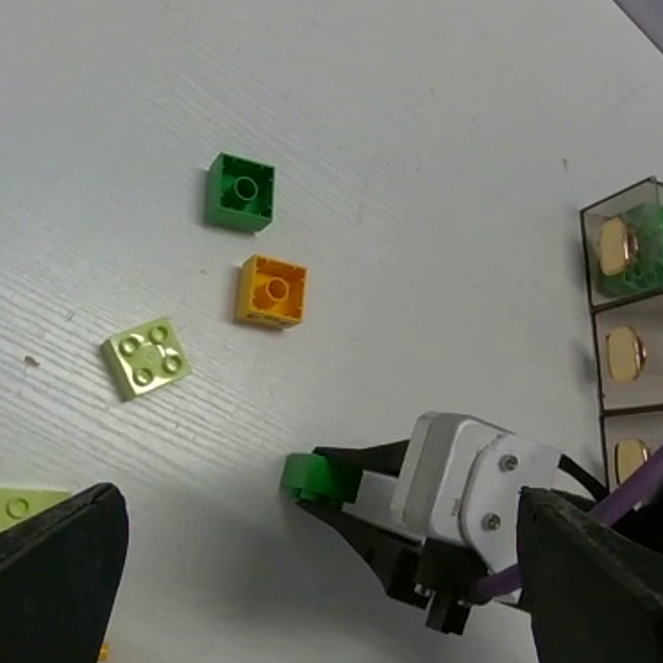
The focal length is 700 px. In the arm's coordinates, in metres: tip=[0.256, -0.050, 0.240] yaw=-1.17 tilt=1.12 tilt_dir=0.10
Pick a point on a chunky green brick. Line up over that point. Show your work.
Chunky green brick: pixel (240, 184)
Spot straight below the gripper: (90, 516)
Gap right in the image ≈ 0.063 m
Gap up in the image ≈ 0.180 m
Image right, in the arm's axes = (cos(yaw), sin(yaw)) = (cos(-1.17), sin(-1.17)) = (0.390, -0.921)
Image up, in the arm's axes = (-sin(yaw), cos(yaw)) = (0.921, 0.390)
Move = gap right × image right + gap up × image up = 0.063 × (0.390, -0.921) + 0.180 × (0.921, 0.390) = (0.190, 0.012) m
New position = tip + move = (0.256, -0.050) + (0.190, 0.012) = (0.446, -0.038) m
Length of the move = √(0.190² + 0.012²) = 0.190 m
Lined up before the move (within 0.02 m)? 0.190 ≥ 0.02, so no
